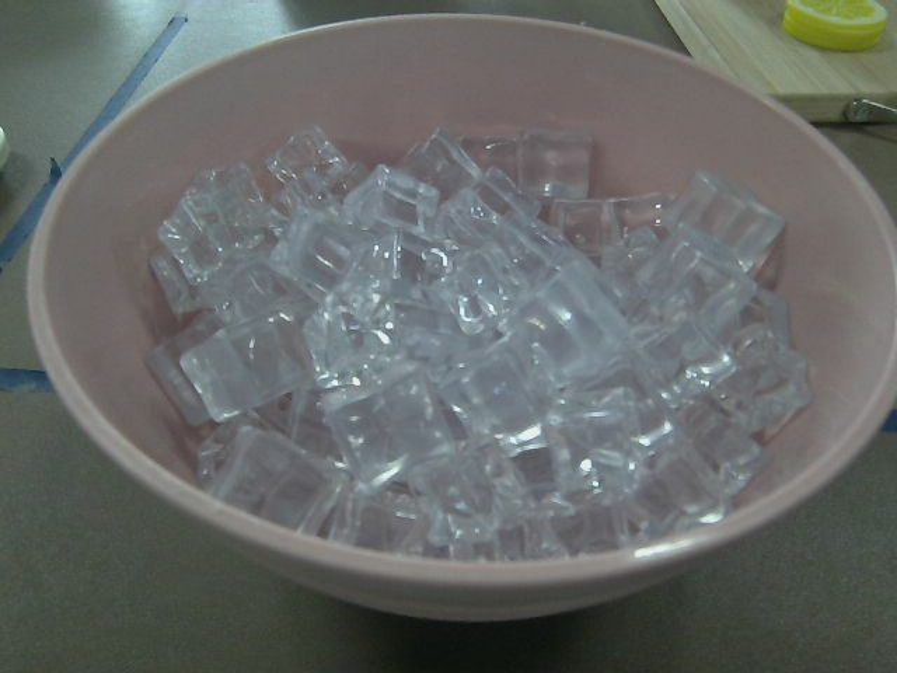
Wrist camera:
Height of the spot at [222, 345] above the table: 7.3 centimetres.
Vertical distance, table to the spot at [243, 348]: 7.1 centimetres.
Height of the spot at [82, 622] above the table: 0.0 centimetres.
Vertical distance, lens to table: 19.1 centimetres.
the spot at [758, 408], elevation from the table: 6.5 centimetres.
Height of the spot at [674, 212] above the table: 6.5 centimetres.
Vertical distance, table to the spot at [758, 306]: 6.8 centimetres.
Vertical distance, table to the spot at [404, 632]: 0.0 centimetres.
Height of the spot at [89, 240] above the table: 8.6 centimetres.
